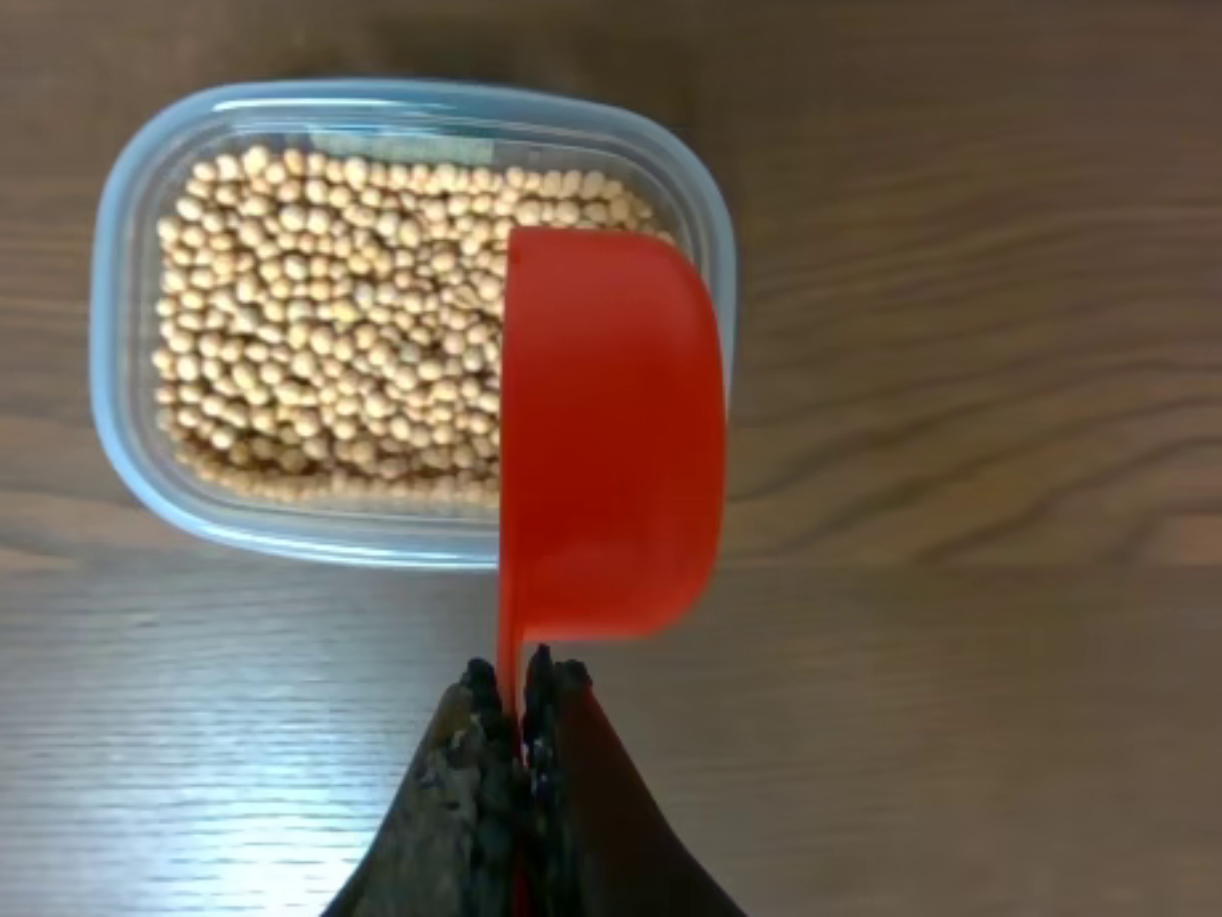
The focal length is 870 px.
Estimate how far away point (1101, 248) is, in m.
0.29
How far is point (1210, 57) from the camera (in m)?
0.29
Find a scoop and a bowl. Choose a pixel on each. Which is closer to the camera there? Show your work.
Scoop: pixel (614, 370), depth ~ 10.1 cm
Bowl: pixel (402, 120), depth ~ 21.8 cm
Depths: 10.1 < 21.8
Answer: scoop
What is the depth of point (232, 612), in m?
0.29
